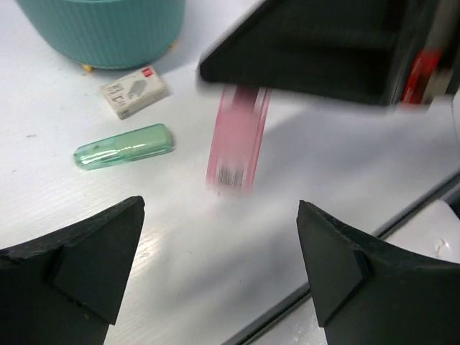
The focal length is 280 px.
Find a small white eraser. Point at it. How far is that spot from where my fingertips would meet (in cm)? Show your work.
Where the fingertips would meet: at (218, 206), depth ≈ 14.9 cm
Small white eraser: at (142, 88), depth ≈ 26.6 cm
Ahead = object depth - fingertip depth = 26.6 - 14.9 = 11.7 cm
Right of the fingertips ≈ -7.7 cm
Down from the fingertips ≈ -9.9 cm
Straight-line distance = sqrt(ahead^2 + right^2 + down^2) = sqrt(11.7^2 + (-7.7)^2 + (-9.9)^2) = 17.2 cm
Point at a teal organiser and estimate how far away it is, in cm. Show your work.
Position in the image: (101, 34)
Opposite edges: (40, 34), (177, 34)
Size in the image = 177 - 40 = 137 px
True size ≈ 11.7 cm
Depth = focal length * true size / size in the image = 280 * 11.7 / 137 = 23.9 cm
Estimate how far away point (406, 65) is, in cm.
9.8
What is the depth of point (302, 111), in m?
0.306
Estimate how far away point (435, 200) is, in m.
0.299
